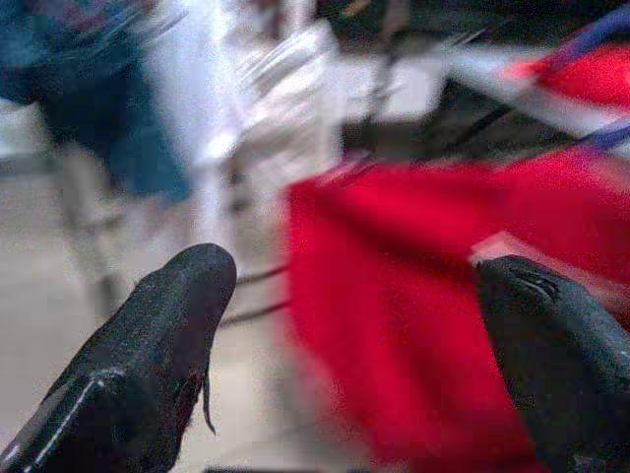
I'd like the distance from the camera to the surface at [295, 433].
86.2 centimetres
Determine the distance from the surface at [163, 449] to the surface at [141, 406].
1.3 centimetres
Is the surface at [452, 62] less than 200 centimetres away from where the picture was taken? True or false?
true
The surface at [176, 437] and the surface at [295, 433]: distance?
87.8 centimetres
Of the surface at [141, 406] and the surface at [248, 395], is the latter farther from the camera? True or false?
true
I'd like the distance from the camera to the surface at [176, 437].
7.1 centimetres
what depth is the surface at [163, 449] at
6.7 centimetres
